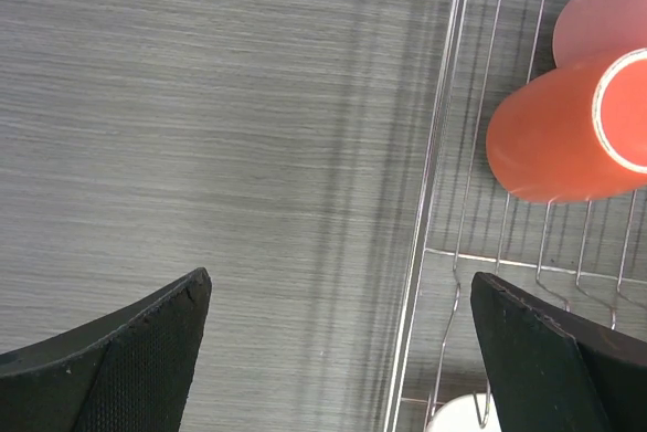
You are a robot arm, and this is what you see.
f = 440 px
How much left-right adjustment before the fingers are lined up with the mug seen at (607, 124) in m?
Measured sideways from the fingers, the position of the mug seen at (607, 124) is 0.118 metres right.
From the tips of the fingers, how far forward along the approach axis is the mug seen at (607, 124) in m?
Counting only the direction the gripper points, the mug seen at (607, 124) is ahead of the jaw tips by 0.077 metres.
